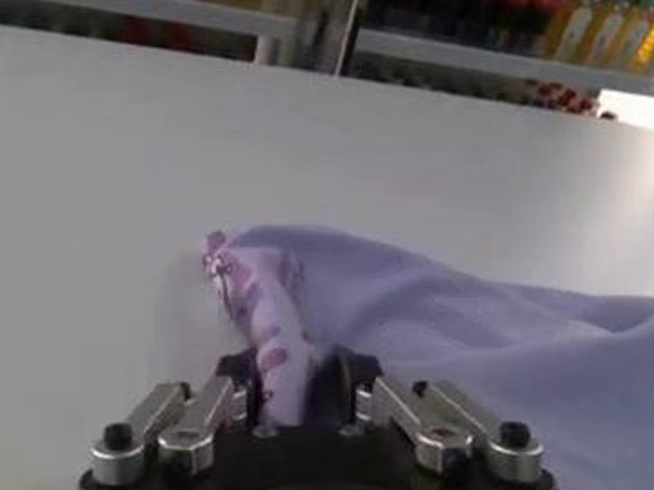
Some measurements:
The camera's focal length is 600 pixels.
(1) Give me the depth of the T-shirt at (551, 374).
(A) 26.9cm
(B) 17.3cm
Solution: (A)
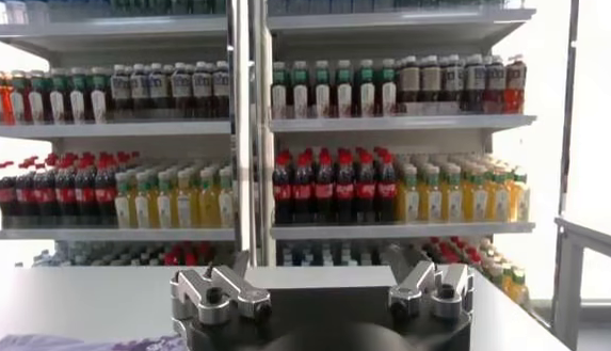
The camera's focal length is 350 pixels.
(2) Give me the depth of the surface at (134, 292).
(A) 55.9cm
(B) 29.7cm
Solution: (A)
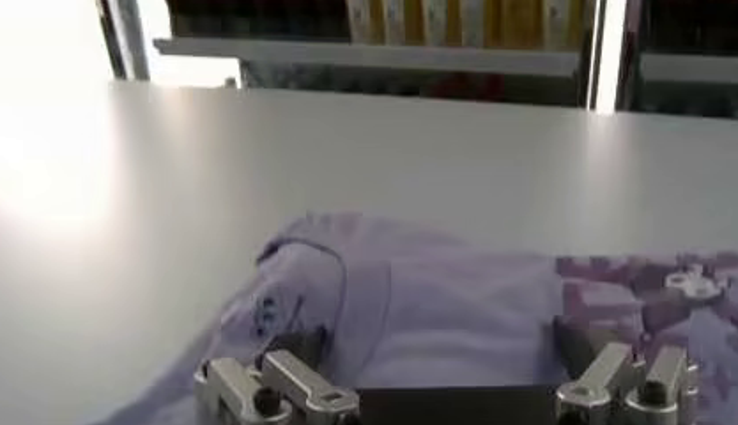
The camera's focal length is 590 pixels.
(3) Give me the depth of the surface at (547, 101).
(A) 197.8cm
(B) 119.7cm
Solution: (B)
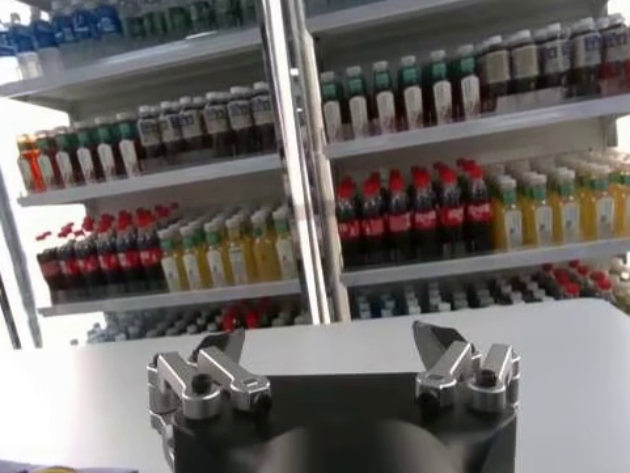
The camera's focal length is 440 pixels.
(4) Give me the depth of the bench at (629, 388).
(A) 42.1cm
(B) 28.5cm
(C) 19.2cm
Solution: (A)
